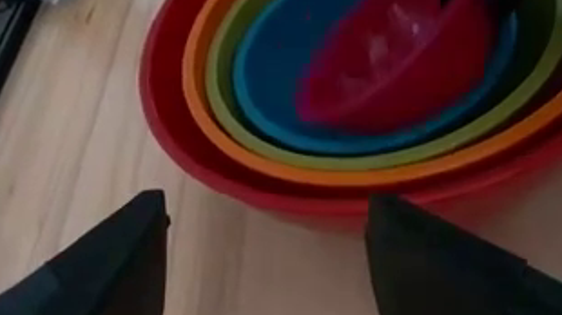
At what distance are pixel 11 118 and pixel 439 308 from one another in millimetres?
529

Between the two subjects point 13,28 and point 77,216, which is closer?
point 77,216

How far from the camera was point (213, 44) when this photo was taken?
0.35 meters

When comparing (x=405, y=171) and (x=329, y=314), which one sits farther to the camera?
(x=329, y=314)

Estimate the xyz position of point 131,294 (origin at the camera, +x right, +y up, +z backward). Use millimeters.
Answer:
(-19, -17, -75)

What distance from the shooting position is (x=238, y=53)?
1.168 ft

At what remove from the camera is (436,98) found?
0.908ft

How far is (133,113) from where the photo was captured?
0.48 meters

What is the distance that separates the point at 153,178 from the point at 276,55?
135 millimetres

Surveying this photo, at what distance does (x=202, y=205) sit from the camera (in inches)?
15.57

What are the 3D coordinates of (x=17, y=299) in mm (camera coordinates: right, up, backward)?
(-29, -16, -64)

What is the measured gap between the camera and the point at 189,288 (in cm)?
35.9

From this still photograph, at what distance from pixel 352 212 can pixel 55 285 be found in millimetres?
176

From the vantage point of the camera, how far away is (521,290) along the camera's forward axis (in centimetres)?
7.4

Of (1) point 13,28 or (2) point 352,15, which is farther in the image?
(1) point 13,28

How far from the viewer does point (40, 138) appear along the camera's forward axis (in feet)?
1.64

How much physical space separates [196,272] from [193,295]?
0.01 metres
